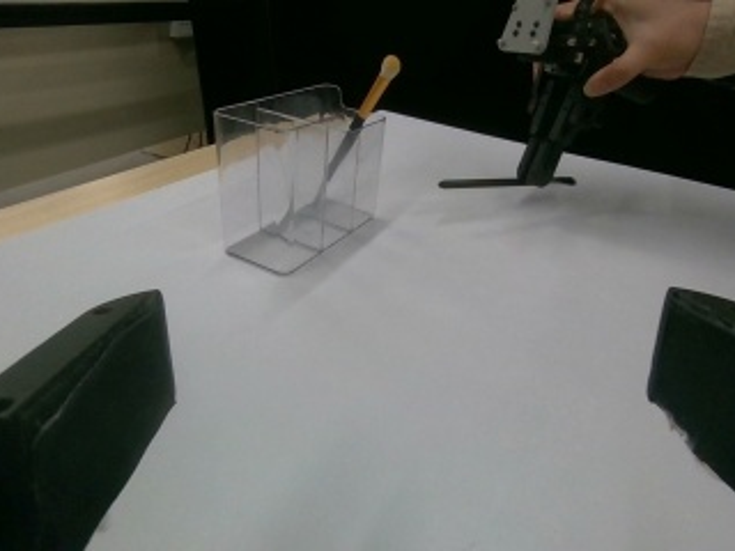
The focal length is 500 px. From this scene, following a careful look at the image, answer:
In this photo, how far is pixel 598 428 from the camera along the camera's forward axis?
0.25 meters

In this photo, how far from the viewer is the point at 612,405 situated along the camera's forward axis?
0.26 meters

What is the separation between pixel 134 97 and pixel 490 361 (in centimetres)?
162.9

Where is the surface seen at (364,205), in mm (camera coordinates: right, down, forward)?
(-3, -56, 403)

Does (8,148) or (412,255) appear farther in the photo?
(8,148)

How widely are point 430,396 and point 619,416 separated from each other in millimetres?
97

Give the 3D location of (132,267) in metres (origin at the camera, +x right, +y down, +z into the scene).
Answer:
(-0.158, -0.005, 0.332)

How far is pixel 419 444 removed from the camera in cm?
22.9

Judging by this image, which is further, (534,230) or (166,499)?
(534,230)

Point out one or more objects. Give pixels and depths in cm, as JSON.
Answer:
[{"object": "holder", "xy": [297, 173], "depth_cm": 30.8}, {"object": "stick", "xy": [494, 182], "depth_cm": 49.1}, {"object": "brush", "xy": [364, 109], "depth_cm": 34.5}]

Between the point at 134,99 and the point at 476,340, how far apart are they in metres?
1.61

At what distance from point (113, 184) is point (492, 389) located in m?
0.42

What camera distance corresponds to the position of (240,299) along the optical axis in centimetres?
31.3

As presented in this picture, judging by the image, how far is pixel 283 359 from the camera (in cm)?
27.0

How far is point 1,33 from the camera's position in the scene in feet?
3.94

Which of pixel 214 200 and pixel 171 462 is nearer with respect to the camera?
pixel 171 462

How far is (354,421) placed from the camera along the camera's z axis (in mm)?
237

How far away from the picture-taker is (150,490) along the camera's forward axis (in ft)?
0.65
